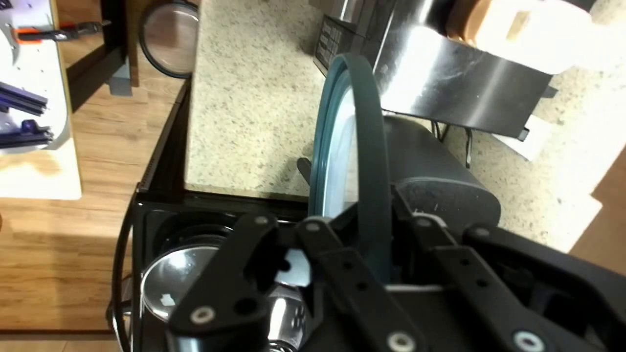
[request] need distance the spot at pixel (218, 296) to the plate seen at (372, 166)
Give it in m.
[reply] 0.076 m
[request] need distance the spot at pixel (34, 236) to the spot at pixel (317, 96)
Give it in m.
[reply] 1.793 m
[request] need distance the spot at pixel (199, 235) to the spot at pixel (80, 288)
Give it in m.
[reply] 1.636 m
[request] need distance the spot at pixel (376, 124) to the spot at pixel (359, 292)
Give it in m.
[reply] 0.080 m
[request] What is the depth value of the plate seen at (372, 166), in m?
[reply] 0.140 m
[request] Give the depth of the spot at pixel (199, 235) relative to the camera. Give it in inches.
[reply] 32.8 in
